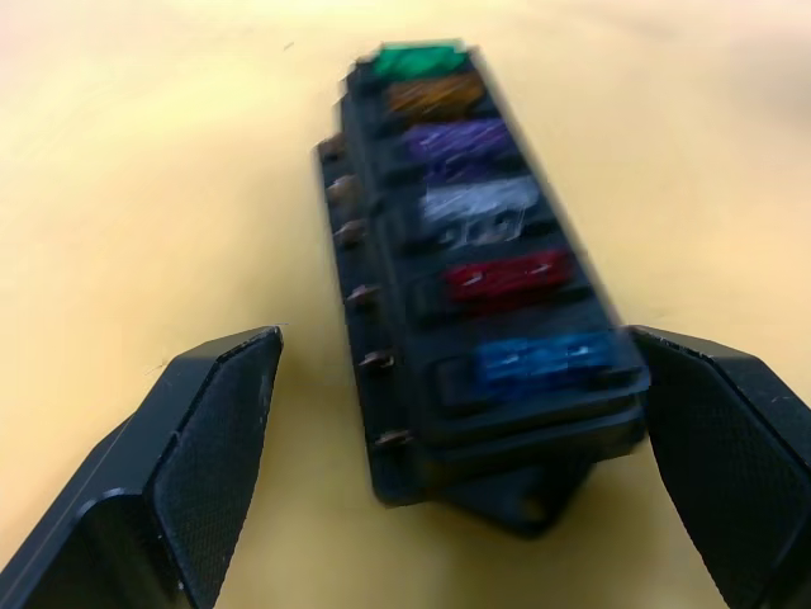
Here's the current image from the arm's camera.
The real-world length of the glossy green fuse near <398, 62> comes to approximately 0.9 inches.
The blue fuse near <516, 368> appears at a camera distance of 3.1 inches.
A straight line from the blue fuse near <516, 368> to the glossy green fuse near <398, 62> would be 3.4 inches long.
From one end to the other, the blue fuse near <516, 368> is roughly 0.9 inches.
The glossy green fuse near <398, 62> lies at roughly 4.9 inches from the camera.
